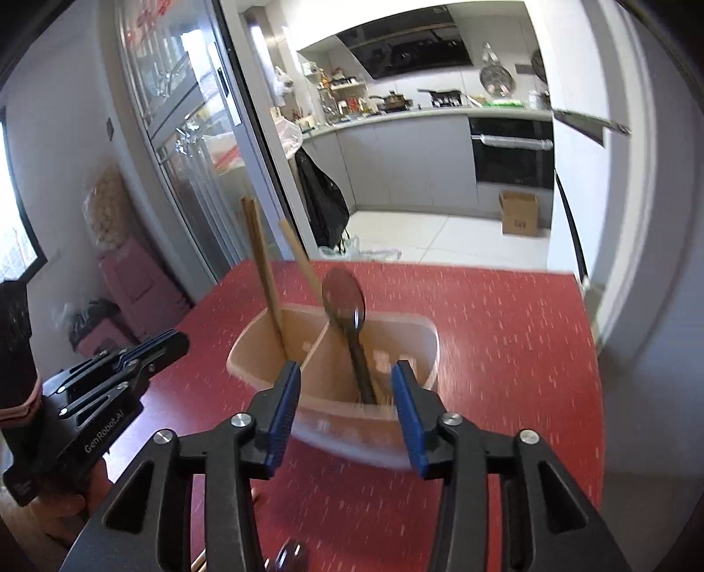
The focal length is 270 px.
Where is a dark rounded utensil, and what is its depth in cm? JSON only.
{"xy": [343, 298], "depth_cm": 19.8}
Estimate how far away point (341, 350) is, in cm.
21.3
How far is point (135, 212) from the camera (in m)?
1.107
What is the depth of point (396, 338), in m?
0.197
